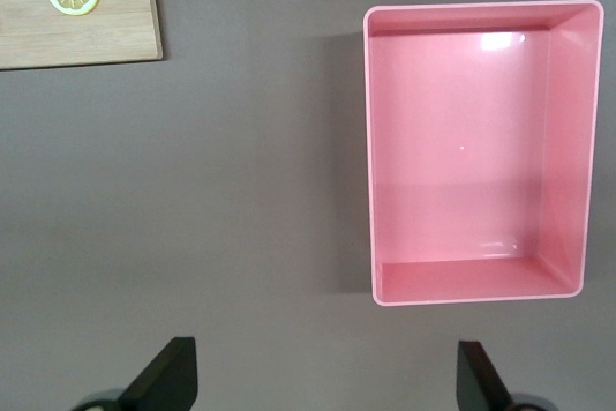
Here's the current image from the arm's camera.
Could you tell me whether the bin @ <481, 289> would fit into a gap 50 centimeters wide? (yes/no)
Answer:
yes
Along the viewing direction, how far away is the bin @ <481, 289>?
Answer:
about 52.7 centimeters
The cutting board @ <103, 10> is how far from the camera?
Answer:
about 51.5 centimeters
